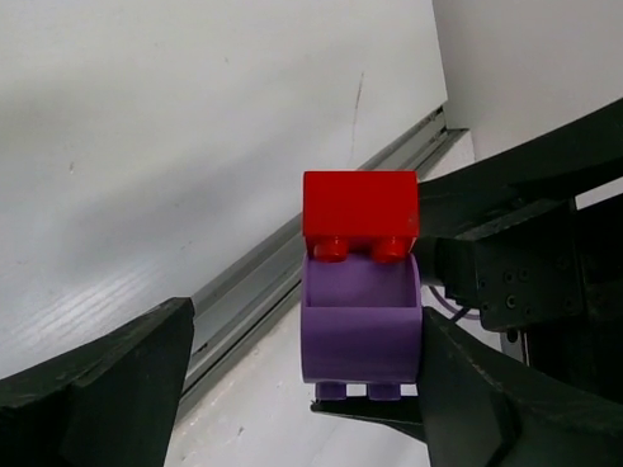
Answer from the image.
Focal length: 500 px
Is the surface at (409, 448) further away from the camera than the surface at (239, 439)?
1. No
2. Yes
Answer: 2
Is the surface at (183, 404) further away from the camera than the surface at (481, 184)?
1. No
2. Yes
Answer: 2
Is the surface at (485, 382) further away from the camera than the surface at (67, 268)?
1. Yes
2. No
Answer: 2
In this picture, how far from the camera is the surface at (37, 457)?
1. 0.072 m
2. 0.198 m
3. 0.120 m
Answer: 1
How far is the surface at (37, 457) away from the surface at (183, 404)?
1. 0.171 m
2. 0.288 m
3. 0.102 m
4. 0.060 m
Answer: 2
